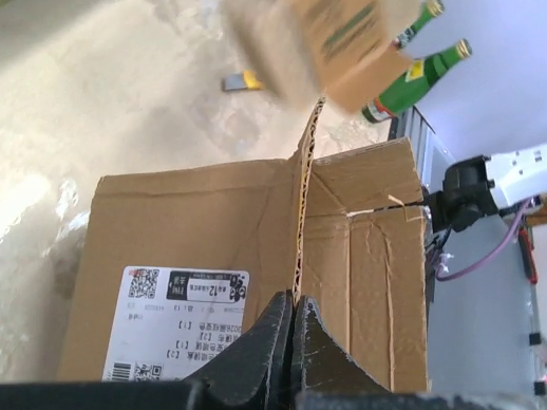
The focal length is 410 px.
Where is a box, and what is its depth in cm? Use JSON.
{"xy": [190, 248], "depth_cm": 20.8}
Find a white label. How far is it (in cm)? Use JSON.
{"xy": [178, 316], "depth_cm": 19.8}
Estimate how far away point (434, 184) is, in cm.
81.4
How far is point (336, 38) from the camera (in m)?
0.32
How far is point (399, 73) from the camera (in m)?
0.35
